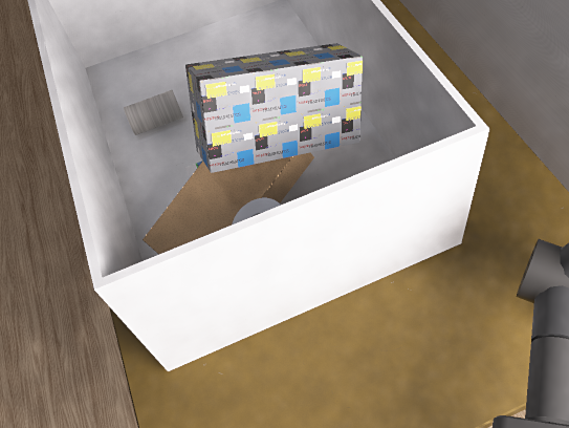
Of the two, the box at (275, 105) and the cylinder at (153, 112), which one is farther back? -> The cylinder
does the point at (441, 359) sit closer to the lens than the point at (53, 24) does
Yes or no? -> Yes
Out of the point at (123, 385) and the point at (403, 207), which one is the farther away? -> The point at (123, 385)
Estimate how far from the lens the point at (233, 423) is. A rough figure will do. -> ~65 cm
From where this photo was taken, how far away is the point at (59, 118)? A rough figure will do. -> ~64 cm
